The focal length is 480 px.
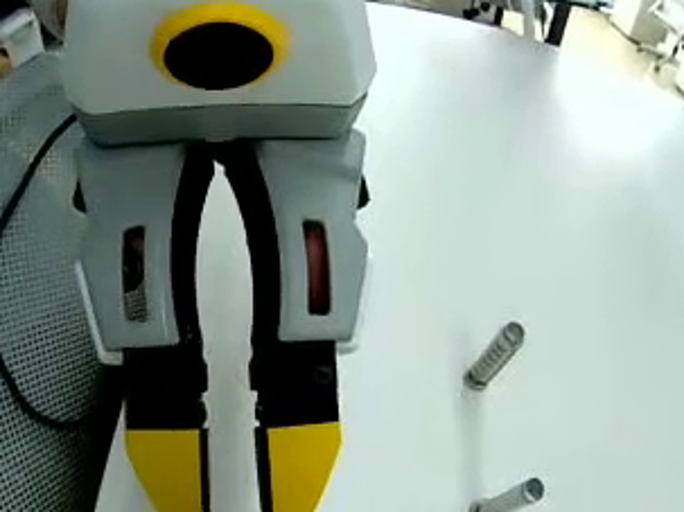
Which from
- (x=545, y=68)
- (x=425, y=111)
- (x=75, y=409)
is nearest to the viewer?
(x=75, y=409)

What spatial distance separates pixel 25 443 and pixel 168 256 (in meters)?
0.183

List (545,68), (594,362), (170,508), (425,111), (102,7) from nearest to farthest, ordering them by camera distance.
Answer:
(102,7) < (170,508) < (594,362) < (425,111) < (545,68)

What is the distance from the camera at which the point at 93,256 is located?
0.118 meters

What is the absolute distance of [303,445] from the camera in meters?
0.121

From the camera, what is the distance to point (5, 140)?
0.722 feet

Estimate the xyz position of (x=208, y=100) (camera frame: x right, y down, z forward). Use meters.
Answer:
(-0.029, -0.037, 0.103)

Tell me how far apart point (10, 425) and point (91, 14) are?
0.229m

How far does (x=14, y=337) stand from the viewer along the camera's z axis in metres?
0.214

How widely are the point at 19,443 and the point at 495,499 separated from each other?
260 millimetres

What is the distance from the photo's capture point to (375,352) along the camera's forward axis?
11.34 inches

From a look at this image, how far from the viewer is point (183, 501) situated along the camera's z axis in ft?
0.363

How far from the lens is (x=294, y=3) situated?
0.264 ft

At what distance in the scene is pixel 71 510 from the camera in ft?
0.719

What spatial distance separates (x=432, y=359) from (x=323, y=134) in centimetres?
19.7

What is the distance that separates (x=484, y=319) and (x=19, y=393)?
0.965 ft

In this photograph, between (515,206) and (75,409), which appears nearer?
(75,409)

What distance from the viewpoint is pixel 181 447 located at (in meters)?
0.113

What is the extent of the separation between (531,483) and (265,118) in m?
0.188

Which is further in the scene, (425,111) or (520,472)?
(425,111)

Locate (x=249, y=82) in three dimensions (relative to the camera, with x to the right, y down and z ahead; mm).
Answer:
(-18, -38, 98)

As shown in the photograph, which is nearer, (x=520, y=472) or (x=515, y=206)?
(x=520, y=472)

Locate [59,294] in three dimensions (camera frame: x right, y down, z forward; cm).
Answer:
(-16.8, 2.0, 25.0)
